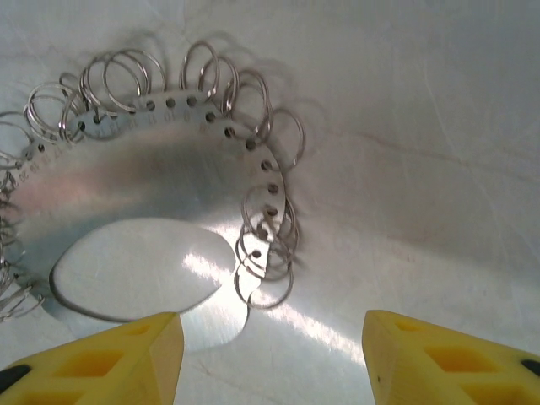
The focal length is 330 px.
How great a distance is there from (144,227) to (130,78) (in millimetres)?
65

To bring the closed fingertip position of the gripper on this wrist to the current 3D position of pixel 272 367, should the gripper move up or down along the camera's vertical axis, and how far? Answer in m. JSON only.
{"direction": "down", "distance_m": 0.036}

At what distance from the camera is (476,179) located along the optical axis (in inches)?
4.11

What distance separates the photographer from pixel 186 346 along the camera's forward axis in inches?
6.20

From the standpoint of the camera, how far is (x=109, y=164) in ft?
0.494

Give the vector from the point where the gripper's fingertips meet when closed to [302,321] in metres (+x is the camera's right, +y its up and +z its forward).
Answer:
(0.013, -0.013, 0.042)

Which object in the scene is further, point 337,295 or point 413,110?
point 337,295

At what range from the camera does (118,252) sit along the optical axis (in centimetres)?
16.0

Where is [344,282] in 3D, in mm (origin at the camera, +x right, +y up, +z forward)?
(30, -30, 125)

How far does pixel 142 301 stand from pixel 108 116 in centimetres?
8.8

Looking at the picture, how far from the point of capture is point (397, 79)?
106 millimetres

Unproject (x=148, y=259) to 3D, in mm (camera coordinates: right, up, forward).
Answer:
(-55, -26, 154)

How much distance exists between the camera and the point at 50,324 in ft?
0.616

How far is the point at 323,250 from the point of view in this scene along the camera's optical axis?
0.126 m

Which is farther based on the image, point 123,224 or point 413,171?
point 123,224

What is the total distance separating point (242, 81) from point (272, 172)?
0.036 metres

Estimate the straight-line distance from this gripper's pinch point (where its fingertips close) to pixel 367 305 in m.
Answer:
0.048

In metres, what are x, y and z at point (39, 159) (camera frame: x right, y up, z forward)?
(-0.114, 0.022, 0.165)

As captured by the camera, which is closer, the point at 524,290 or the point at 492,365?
the point at 492,365

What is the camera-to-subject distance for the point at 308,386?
0.140m

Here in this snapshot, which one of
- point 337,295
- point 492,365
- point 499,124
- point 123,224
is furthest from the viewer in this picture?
point 123,224

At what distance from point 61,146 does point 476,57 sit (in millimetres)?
173

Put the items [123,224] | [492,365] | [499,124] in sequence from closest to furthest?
[492,365]
[499,124]
[123,224]

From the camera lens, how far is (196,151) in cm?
13.5

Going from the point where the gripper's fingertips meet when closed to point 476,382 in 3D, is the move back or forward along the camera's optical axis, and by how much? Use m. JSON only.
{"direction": "back", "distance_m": 0.036}

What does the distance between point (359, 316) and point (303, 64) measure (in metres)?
0.095
